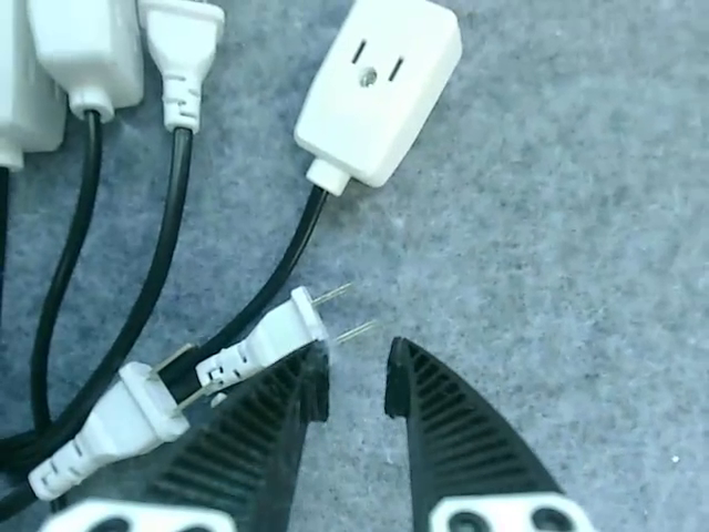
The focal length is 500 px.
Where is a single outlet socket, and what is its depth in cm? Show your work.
Pixel: (379, 90)
Endpoints: (325, 57), (429, 112)
Apparent size = √((429 − 325)² + (112 − 57)²) = 118 px
True size ≈ 3.2 cm
Depth = focal length × true size / apparent size = 500 × 3.2 / 118 = 13.6 cm
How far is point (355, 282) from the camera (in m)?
0.148
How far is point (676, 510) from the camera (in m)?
0.144
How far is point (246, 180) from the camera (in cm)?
15.1
